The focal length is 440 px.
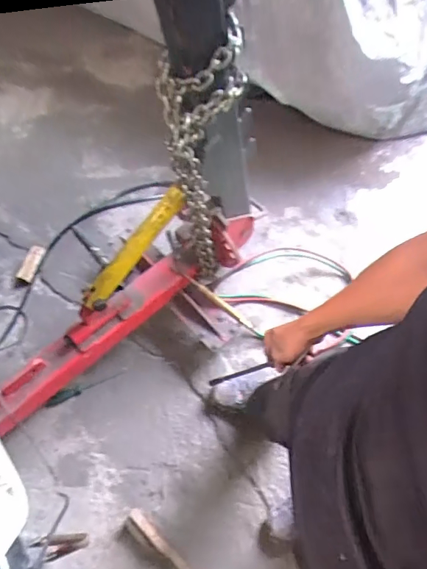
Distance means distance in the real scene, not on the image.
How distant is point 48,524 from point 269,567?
2.092ft

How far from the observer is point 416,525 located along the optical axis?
0.262 m

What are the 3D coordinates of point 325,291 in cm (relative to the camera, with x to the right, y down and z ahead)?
(39.7, 2.5, 154.3)

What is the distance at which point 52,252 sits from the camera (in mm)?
1640

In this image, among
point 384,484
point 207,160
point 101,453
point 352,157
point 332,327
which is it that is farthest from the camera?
point 352,157

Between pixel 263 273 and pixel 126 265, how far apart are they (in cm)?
50.8

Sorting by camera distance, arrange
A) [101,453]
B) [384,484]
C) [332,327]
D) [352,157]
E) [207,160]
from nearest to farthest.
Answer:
[384,484], [332,327], [207,160], [101,453], [352,157]

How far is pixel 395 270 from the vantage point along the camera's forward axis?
508mm

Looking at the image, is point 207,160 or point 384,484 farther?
point 207,160

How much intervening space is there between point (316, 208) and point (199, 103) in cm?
94.5

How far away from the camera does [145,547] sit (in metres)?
1.206

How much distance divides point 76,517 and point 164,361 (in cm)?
51.3

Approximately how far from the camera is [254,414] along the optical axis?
4.446 feet

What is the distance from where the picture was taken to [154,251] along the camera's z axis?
153.4 cm

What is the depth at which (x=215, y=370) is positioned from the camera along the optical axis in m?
1.448

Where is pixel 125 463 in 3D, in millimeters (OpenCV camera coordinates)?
(-266, 542, 1321)

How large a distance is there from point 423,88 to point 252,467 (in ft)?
5.614

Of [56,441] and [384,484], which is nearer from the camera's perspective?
[384,484]

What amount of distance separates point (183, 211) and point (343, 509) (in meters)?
0.983

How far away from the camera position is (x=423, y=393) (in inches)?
10.13

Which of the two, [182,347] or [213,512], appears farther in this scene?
[182,347]

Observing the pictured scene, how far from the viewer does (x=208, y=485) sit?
128.1cm

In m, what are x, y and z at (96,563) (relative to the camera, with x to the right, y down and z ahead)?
(-0.321, 0.768, 1.199)
